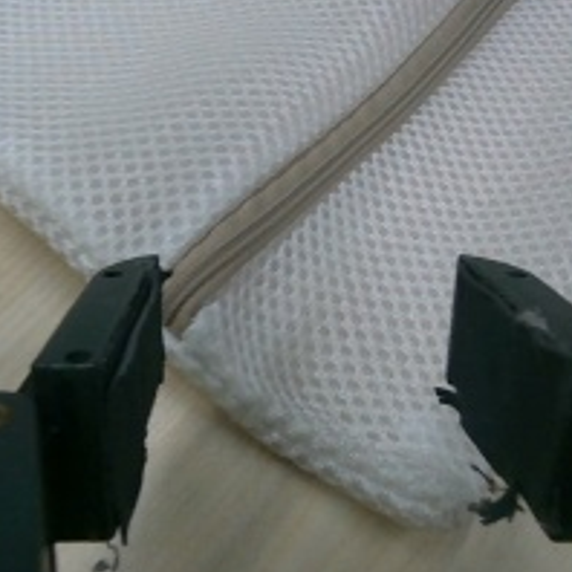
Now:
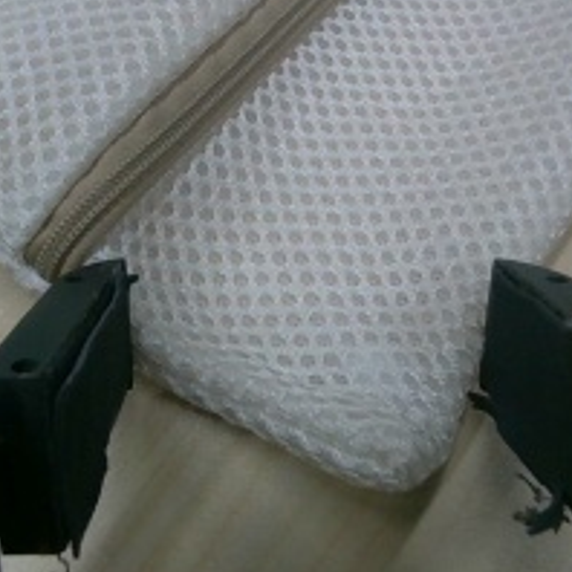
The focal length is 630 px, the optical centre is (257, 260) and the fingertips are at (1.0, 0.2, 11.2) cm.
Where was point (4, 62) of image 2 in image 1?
[137, 150]
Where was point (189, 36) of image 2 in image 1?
[285, 144]
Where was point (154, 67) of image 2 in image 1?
[259, 164]
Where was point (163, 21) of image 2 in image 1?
[266, 131]
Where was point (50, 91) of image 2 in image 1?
[176, 174]
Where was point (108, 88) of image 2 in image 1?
[223, 175]
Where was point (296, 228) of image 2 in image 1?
[356, 310]
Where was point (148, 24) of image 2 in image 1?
[254, 132]
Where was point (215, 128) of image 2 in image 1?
[299, 219]
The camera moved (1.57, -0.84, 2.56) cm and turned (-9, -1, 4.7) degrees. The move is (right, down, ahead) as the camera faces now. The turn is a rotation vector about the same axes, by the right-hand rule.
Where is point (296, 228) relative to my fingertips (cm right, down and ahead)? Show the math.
Match in image 1: (356, 310)
Lens distortion: small
With the camera's turn undone = (356, 310) rotated by (9, 1, -4.7) degrees = (367, 202)
Parallax in x = 367 − 296 = 71 px
Pixels from centre = 367 − 257 = 110 px
Depth = (focal length × move right − pixels from centre × move ahead) ÷ parallax = (630 × 1.57 − 110 × 2.56) ÷ 71 = (989.1 − 281.6) ÷ 71 = 707.5 ÷ 71 = 10.0 cm
Right of the camera = (x − centre x) × depth ÷ focal length = (296 − 257) × 10.0 ÷ 630 = 0.6 cm
Down from the camera = (y − centre y) × depth ÷ focal length = (228 − 260) × 10.0 ÷ 630 = -0.5 cm
From the fingertips = (right, down, depth) − fingertips = (0.6, -0.5, 10.0) − (1.0, 0.2, 11.2) = (-0.4, -0.7, -1.2) cm
Between the fingers? maybe
